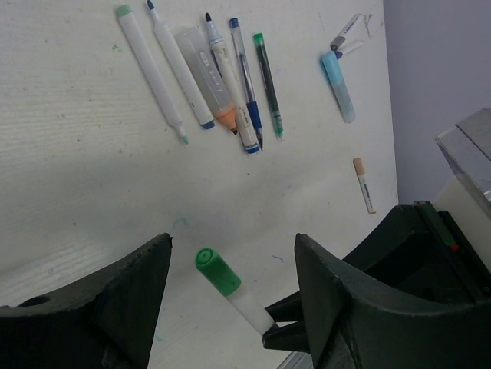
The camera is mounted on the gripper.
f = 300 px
length estimate for the orange highlighter seen at [193, 46] = 10.0 cm.
gripper opening for the orange highlighter seen at [193, 46] = 2.2 cm.
depth of the orange highlighter seen at [193, 46] = 25.6 cm.
the blue-capped pen seen at [253, 109] or the blue highlighter seen at [330, 63] farther away = The blue highlighter.
